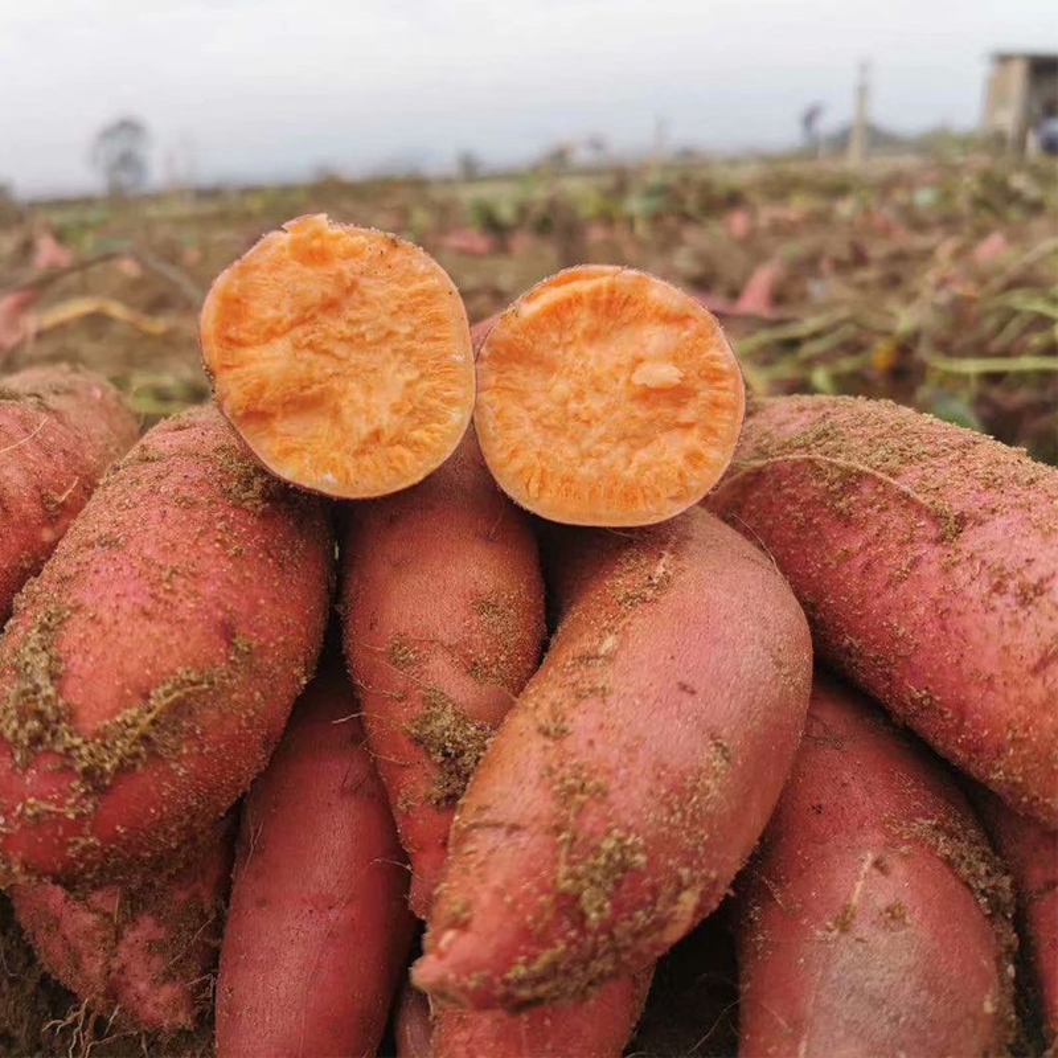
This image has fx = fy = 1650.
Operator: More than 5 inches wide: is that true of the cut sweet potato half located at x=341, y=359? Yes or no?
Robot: no
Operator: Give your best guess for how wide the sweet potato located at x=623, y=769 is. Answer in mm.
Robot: 59 millimeters
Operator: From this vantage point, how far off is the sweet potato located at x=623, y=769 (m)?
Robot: 0.347 meters
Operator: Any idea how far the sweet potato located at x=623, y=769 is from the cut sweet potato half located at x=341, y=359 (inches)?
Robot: 4.7 inches
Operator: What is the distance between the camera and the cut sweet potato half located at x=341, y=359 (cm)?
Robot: 38.9 centimeters
